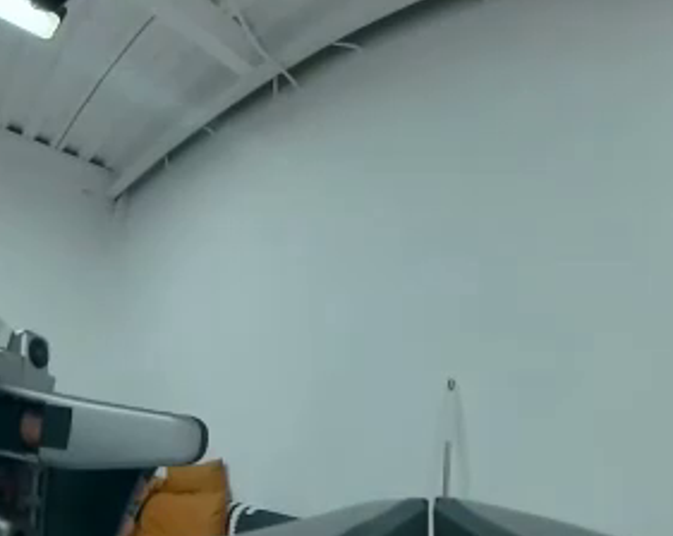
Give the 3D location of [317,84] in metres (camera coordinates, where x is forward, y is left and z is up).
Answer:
(1.743, 0.120, 0.885)

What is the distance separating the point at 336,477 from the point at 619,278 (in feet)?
3.513

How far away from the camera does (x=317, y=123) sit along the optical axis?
5.388 ft

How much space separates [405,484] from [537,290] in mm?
695

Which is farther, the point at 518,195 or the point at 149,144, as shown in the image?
the point at 149,144

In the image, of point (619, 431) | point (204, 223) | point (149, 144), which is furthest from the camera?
point (149, 144)

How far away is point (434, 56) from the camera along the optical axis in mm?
1345

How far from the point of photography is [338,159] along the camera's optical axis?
1482 mm

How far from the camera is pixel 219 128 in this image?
2218 millimetres

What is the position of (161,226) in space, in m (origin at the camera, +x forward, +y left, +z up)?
(2.339, 1.111, 0.277)

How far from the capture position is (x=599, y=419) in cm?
67.4

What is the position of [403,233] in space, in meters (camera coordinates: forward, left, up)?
(1.190, -0.216, 0.117)

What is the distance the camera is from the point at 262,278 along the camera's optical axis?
1573mm

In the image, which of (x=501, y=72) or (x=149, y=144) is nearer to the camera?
(x=501, y=72)

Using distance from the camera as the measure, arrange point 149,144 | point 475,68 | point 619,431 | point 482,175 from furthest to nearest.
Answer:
point 149,144
point 475,68
point 482,175
point 619,431

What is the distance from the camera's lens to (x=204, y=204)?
204.4 centimetres

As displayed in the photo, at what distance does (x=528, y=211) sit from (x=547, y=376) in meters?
0.477

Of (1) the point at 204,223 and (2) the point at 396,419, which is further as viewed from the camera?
(1) the point at 204,223

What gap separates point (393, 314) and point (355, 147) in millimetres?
711

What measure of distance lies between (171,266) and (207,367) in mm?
720

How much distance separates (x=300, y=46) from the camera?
1.679m

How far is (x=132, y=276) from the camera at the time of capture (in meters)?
2.466

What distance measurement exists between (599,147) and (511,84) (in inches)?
15.69
